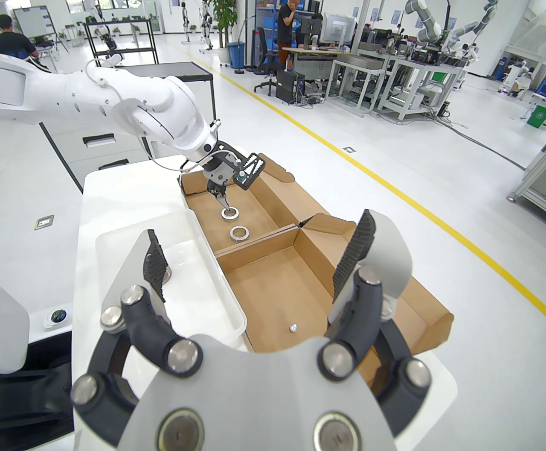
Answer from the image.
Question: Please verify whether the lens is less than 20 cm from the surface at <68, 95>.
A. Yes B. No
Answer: B

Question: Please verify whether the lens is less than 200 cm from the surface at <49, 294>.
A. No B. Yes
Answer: B

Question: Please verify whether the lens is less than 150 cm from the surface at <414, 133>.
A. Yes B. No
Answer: B

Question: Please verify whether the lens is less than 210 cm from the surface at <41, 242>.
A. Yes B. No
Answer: A

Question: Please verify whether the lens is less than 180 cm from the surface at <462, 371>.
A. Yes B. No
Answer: A

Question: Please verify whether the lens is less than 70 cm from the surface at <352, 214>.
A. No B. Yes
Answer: A

